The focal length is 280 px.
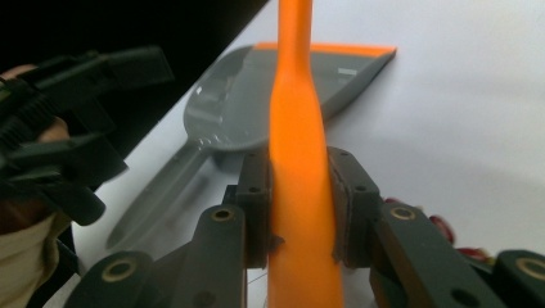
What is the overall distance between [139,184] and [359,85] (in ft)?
0.825

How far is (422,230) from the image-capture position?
0.203 feet

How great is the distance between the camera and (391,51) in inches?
8.42

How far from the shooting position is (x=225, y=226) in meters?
0.065

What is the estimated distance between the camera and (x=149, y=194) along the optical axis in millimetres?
217

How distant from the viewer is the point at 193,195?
0.816 ft

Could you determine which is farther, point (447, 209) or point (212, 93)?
point (212, 93)

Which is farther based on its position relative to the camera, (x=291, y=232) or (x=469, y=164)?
(x=469, y=164)

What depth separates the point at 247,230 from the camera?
7.5cm

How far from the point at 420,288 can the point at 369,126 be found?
0.516ft

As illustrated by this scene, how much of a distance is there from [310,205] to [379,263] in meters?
0.024

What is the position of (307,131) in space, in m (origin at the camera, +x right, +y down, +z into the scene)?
(0.011, -0.007, 0.088)

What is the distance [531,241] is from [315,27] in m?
0.261

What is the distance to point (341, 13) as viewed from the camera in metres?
0.291

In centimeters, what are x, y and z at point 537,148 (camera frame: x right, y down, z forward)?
(12.9, -0.3, 13.5)

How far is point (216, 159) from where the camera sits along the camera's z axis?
0.260 meters

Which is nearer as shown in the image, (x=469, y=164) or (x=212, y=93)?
(x=469, y=164)

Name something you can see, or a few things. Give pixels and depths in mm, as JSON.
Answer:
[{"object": "brush handle", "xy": [300, 128], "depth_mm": 88}]
